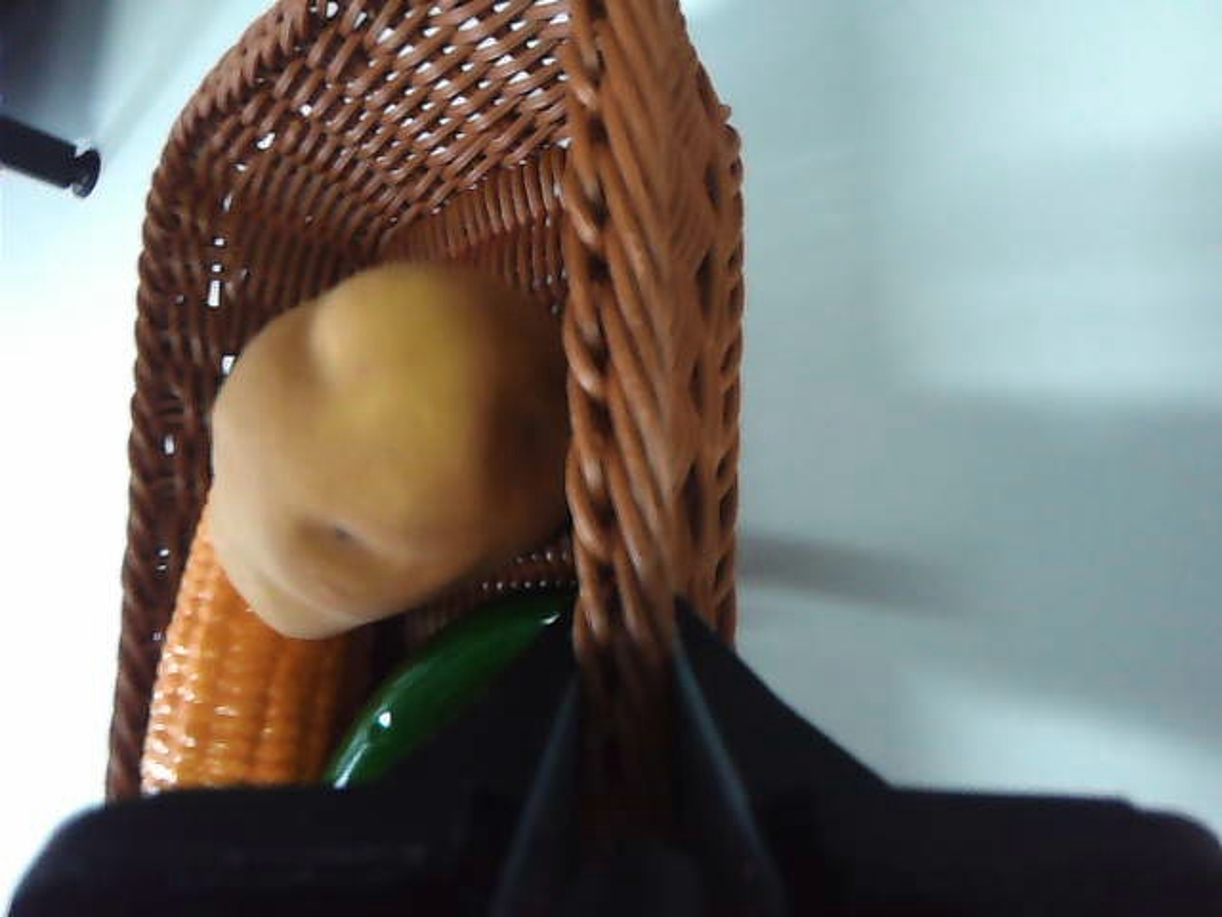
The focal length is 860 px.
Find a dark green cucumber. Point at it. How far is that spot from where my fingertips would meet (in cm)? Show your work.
Where the fingertips would meet: at (625, 622), depth ≈ 13.4 cm
Dark green cucumber: at (442, 677), depth ≈ 17.9 cm
Ahead = object depth − fingertip depth = 17.9 − 13.4 = 4.5 cm
Right of the fingertips ≈ -3.8 cm
Down from the fingertips ≈ 2.0 cm
Total distance = √(ahead² + right² + down²) = √(4.5² + (-3.8)² + 2.0²) = 6.2 cm
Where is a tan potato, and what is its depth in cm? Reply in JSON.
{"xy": [384, 449], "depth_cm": 16.3}
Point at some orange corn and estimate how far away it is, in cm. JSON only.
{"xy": [231, 690], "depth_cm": 18.8}
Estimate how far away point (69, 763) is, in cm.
41.9
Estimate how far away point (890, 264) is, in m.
0.227
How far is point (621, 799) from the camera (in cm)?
10.7
